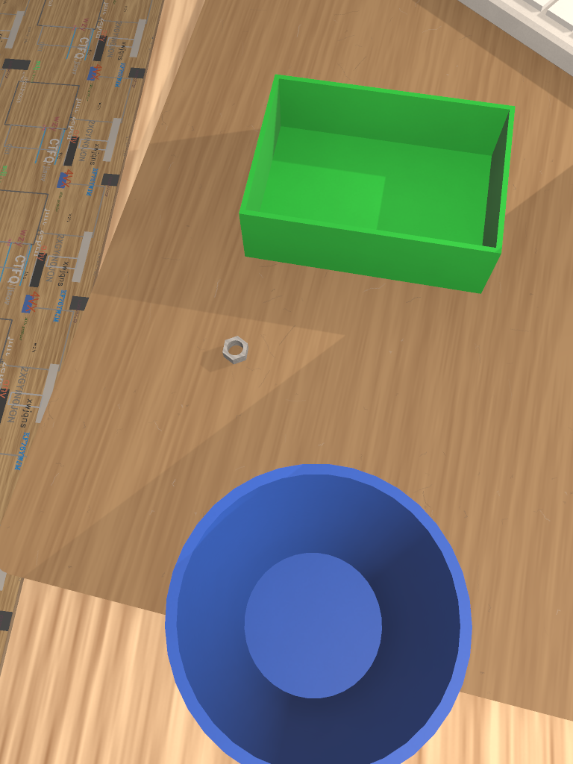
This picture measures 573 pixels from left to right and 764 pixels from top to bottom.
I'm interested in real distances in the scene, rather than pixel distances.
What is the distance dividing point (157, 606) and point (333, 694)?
7.1 cm

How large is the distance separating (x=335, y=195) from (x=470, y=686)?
20.9cm

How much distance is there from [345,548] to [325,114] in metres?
0.196

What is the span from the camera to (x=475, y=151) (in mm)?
319

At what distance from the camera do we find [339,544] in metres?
0.240

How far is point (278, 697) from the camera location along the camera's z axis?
0.226 meters

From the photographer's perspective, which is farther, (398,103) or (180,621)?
(398,103)

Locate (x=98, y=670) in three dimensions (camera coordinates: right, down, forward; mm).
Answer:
(-68, 104, 248)

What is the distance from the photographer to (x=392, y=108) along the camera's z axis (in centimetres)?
30.4

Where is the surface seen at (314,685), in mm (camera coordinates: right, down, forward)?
(10, 105, 238)

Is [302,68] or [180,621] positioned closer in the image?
[180,621]

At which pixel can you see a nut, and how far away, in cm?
(233,343), 28.8 cm

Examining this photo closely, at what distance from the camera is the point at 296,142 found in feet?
1.064

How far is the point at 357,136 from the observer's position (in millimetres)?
325

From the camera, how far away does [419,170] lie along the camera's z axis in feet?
1.041

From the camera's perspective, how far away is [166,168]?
0.324 metres

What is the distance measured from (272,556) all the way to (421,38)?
10.68 inches

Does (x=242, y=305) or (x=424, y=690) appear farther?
(x=242, y=305)
